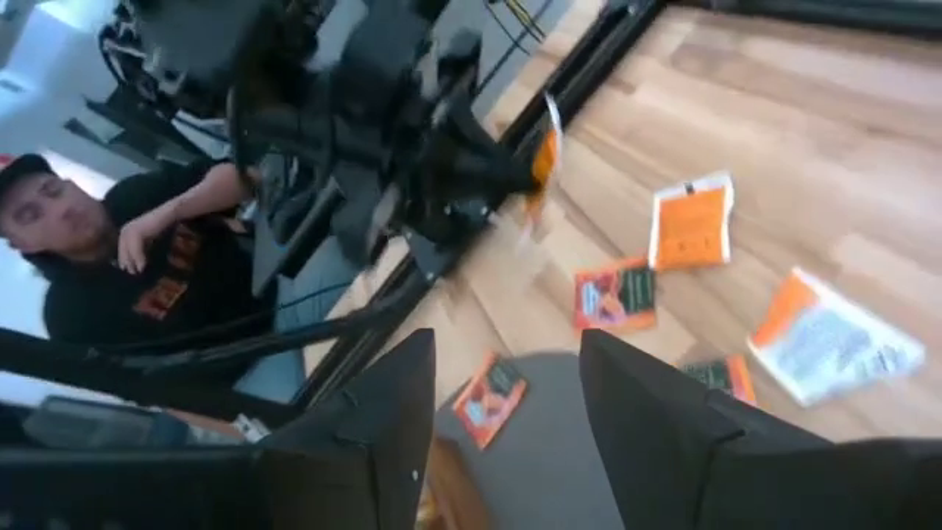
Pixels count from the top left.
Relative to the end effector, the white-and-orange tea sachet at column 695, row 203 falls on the right.
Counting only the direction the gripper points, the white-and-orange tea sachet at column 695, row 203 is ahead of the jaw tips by two hundred ninety-five millimetres.
